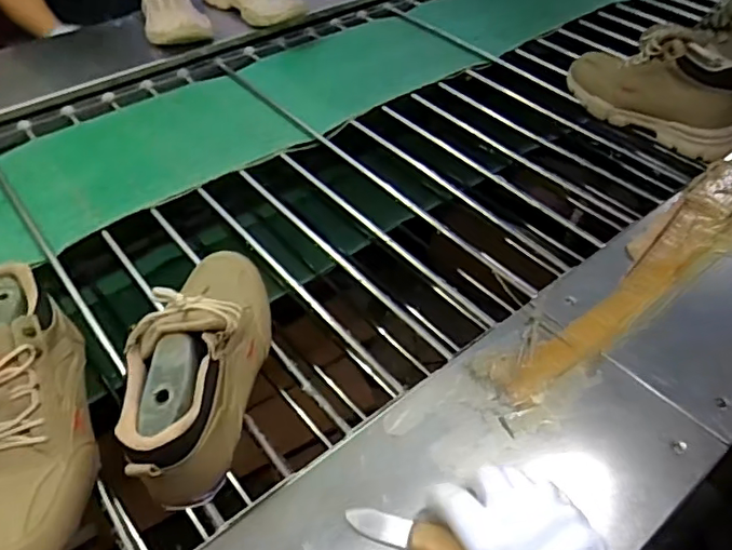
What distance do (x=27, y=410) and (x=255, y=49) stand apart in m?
0.856

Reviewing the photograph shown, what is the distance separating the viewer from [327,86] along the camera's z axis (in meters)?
1.093

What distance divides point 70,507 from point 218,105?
28.37 inches

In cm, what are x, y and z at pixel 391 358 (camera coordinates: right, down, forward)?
(5.0, 15.9, 116.4)

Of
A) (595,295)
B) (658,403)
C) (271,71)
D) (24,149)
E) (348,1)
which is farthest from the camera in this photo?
(348,1)

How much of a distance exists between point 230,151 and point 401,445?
573 millimetres

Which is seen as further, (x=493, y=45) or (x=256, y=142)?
(x=493, y=45)

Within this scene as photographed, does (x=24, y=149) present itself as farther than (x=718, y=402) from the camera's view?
Yes

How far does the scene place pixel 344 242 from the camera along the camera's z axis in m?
1.317

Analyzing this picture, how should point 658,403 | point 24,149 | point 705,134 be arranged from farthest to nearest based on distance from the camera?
point 24,149
point 705,134
point 658,403

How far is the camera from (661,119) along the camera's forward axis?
34.89 inches

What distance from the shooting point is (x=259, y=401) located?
1067mm

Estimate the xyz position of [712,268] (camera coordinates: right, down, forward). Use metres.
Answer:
(0.404, -0.008, 0.687)

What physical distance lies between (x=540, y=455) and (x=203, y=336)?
1.035 ft

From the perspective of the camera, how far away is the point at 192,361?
534 mm

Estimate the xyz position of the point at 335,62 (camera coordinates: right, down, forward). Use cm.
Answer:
(-5.7, -40.2, 115.6)

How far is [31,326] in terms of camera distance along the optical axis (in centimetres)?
56.4

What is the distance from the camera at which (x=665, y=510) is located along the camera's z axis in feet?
1.583

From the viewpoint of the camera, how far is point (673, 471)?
52.5 centimetres

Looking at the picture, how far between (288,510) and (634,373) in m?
0.357

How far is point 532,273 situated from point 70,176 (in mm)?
799

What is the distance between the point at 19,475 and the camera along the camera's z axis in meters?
0.518
